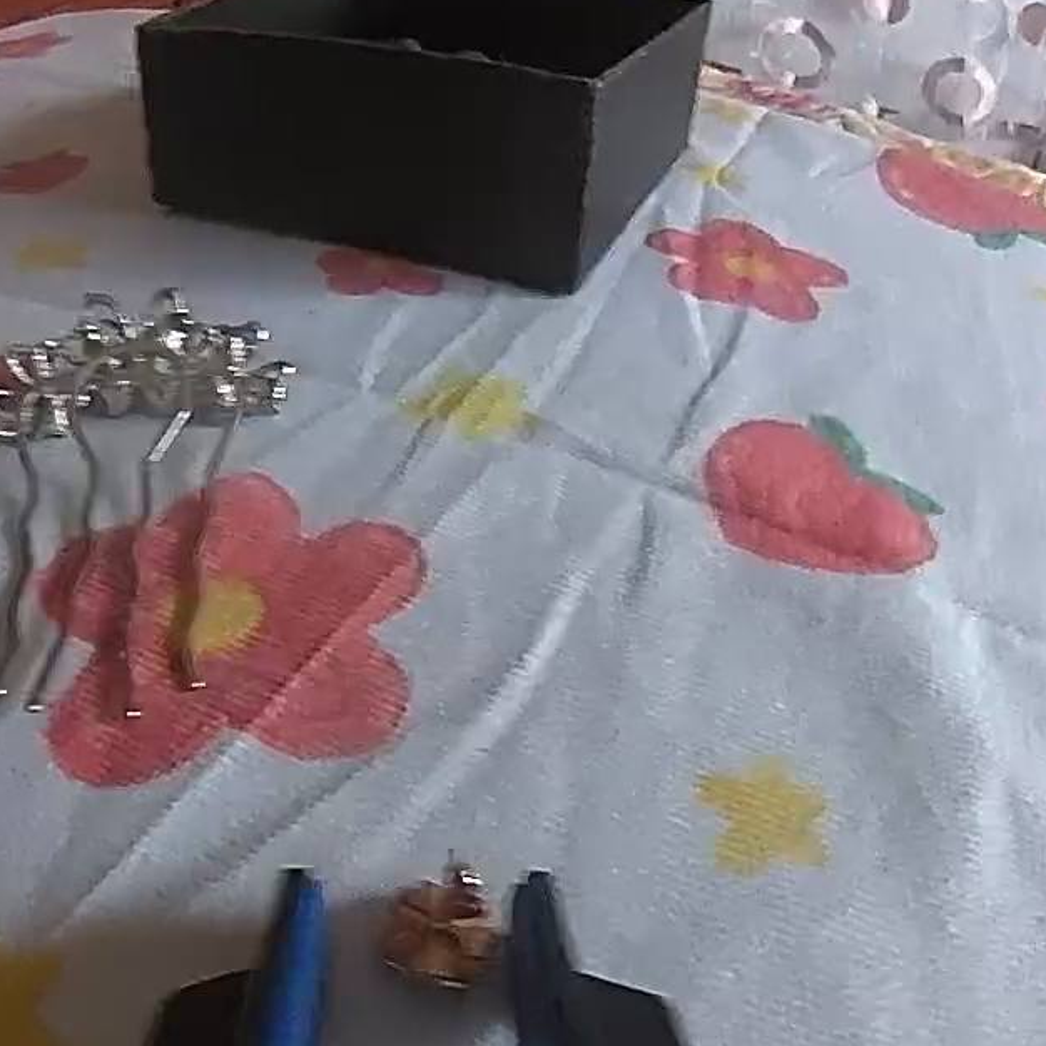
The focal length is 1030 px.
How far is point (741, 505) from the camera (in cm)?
18.8
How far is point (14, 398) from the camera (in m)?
0.20
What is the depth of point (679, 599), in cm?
17.1
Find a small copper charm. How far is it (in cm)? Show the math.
Position in the image: (443, 939)
Edges: (417, 886), (465, 988)
Size in the image = √((465 - 417)² + (988 - 886)²) = 113 px
True size ≈ 1.5 cm
Distance = focal length · true size / size in the image = 1030 · 1.5 / 113 = 13.7 cm
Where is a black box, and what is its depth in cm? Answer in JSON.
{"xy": [421, 102], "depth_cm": 21.5}
